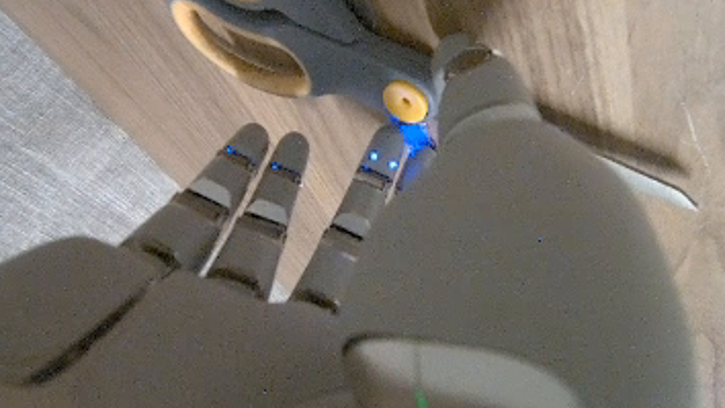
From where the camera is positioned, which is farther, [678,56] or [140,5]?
[140,5]

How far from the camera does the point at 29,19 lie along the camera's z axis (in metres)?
0.278

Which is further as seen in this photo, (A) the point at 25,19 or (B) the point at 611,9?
(A) the point at 25,19

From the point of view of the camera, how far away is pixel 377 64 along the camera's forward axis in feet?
0.496

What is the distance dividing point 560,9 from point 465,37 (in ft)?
0.091

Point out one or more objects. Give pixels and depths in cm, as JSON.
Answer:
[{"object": "scissors", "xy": [275, 9], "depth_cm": 16.0}]

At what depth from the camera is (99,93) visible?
0.316 meters

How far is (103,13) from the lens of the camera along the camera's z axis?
233mm

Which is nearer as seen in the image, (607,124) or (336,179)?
(607,124)

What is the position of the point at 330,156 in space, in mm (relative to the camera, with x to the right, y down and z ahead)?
(-16, -23, 235)

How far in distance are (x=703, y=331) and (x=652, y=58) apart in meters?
0.139

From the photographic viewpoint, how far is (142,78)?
0.884 ft

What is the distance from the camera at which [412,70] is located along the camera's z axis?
5.86 inches

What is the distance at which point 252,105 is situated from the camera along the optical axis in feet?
0.763

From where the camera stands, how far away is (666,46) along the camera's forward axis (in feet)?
0.374

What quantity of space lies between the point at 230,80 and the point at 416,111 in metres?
0.113

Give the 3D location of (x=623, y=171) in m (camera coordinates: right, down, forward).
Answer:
(0.087, -0.010, 0.149)

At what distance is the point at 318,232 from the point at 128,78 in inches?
5.82
